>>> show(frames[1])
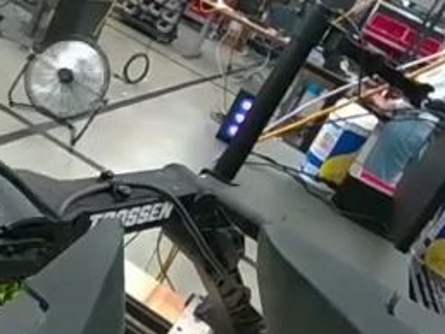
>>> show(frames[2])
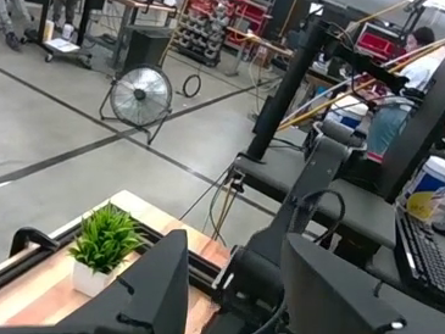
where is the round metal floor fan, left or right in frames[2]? left
